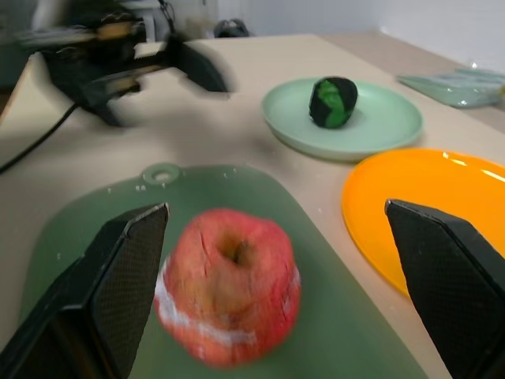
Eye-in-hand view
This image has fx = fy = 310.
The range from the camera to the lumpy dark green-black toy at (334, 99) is 361 mm.
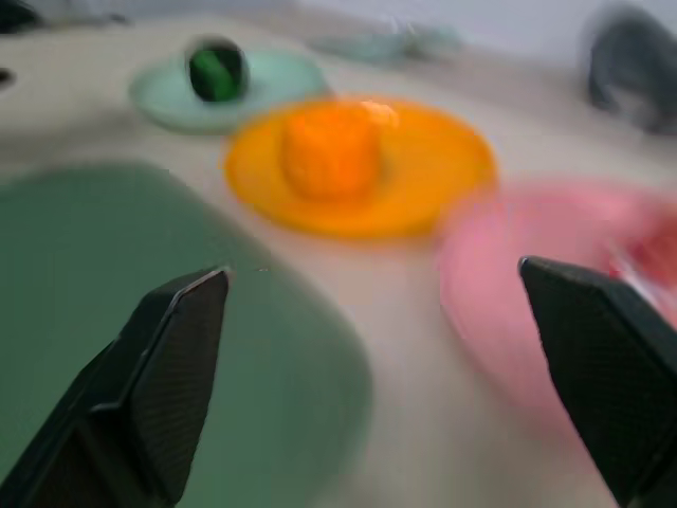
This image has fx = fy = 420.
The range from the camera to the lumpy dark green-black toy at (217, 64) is 397 mm.
